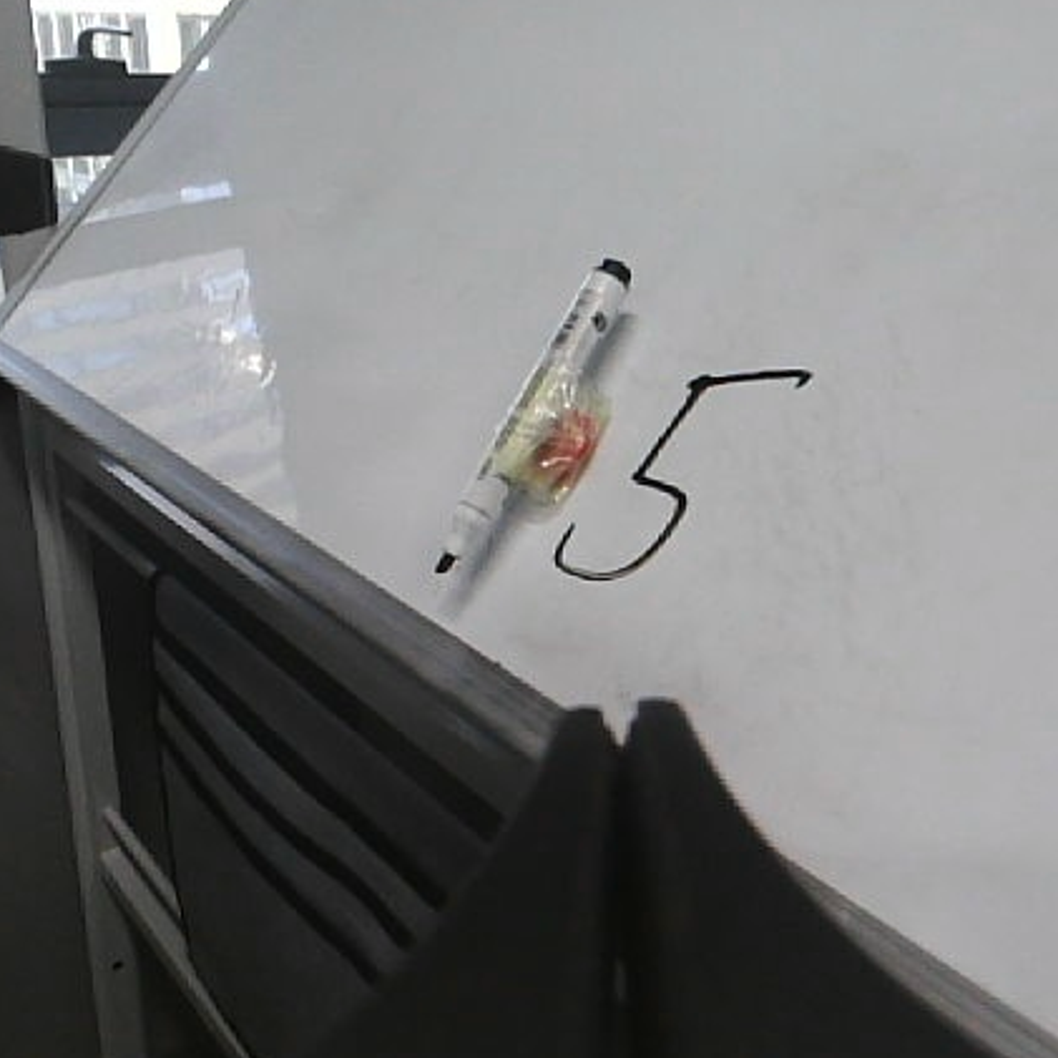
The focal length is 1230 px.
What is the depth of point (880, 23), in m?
0.47
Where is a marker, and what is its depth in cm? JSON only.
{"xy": [544, 446], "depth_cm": 44.8}
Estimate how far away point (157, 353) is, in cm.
71.3
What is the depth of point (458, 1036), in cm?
6.5
